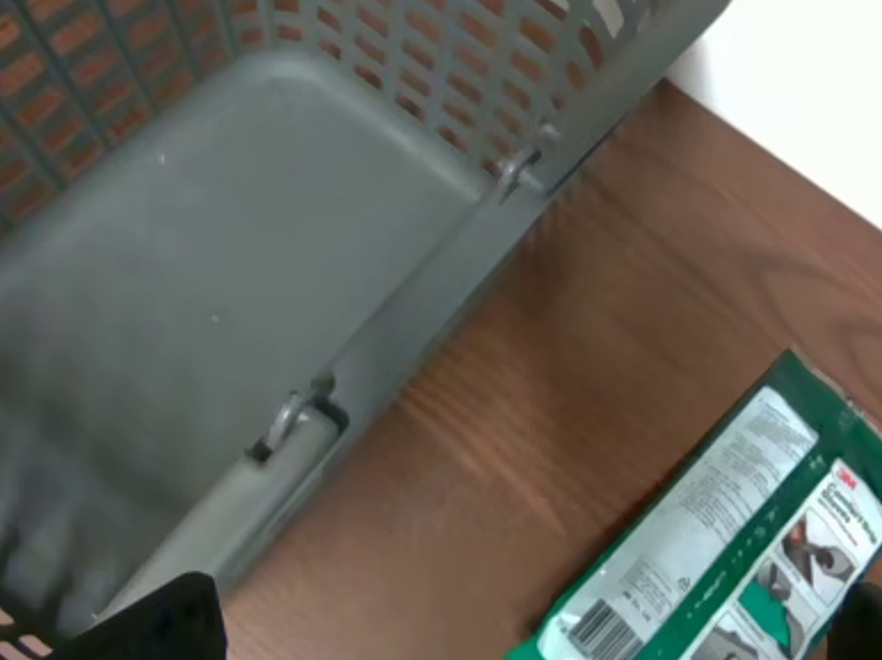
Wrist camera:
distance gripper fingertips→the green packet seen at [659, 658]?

36.3 cm.

